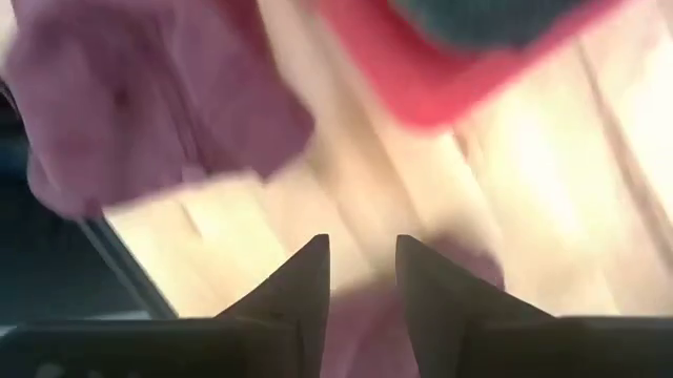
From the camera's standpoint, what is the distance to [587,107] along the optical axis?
0.720 ft

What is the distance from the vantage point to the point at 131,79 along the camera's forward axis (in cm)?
20.7

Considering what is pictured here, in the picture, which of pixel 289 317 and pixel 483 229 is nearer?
pixel 289 317

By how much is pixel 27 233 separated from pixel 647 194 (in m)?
0.459

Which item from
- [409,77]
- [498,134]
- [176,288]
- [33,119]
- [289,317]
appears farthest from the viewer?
[176,288]

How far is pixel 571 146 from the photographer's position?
22.6 cm

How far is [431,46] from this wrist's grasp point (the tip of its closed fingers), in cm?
10.6

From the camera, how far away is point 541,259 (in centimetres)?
24.6

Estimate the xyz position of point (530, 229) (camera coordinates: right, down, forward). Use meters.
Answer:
(0.139, 0.027, 0.241)

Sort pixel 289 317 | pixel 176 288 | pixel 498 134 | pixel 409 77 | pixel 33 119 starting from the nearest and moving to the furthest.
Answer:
1. pixel 289 317
2. pixel 409 77
3. pixel 33 119
4. pixel 498 134
5. pixel 176 288

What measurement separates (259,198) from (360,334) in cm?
12.8

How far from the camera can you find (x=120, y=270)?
266 millimetres

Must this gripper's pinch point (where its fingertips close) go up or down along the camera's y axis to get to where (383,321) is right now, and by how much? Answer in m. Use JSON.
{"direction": "down", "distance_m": 0.081}

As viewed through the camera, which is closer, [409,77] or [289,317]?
[289,317]

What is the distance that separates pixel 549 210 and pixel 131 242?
30.8cm

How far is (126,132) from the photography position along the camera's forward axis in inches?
8.34

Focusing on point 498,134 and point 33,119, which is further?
point 498,134

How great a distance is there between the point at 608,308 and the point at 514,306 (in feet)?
0.861

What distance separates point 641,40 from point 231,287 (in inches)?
12.69

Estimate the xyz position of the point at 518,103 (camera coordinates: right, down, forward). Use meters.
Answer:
(0.120, -0.057, 0.222)

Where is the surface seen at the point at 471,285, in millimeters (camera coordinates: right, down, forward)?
(29, 20, 71)

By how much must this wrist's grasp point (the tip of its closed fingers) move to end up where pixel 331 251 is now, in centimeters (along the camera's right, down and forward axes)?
(-1.3, 2.6, 14.3)

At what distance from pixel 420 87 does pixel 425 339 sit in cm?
12.1

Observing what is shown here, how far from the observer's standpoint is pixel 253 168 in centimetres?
20.9

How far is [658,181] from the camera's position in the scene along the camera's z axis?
0.229 meters

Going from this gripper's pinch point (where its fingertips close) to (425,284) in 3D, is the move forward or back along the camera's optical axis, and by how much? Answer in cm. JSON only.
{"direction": "back", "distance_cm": 2.8}

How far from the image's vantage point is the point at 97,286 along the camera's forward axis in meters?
0.273
